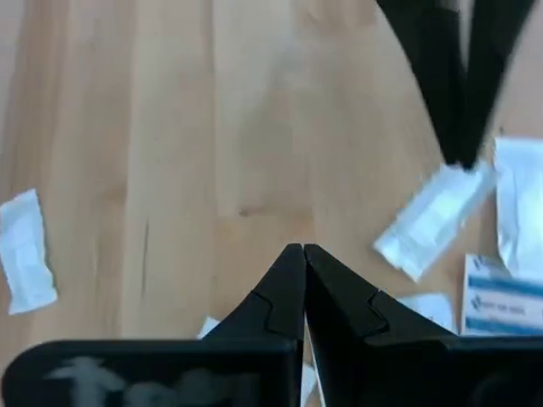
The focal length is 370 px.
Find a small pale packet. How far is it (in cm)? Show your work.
Location: (419, 236)
Edges: (392, 265), (483, 161)
Apparent size = √((483 − 392)² + (265 − 161)²) = 138 px
True size ≈ 6.0 cm
Distance from the camera = focal length × true size / apparent size = 370 × 6.0 / 138 = 16.1 cm
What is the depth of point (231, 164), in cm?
17.5
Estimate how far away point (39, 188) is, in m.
0.188
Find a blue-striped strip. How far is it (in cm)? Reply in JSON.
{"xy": [507, 286], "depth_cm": 14.1}
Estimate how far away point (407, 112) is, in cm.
16.9
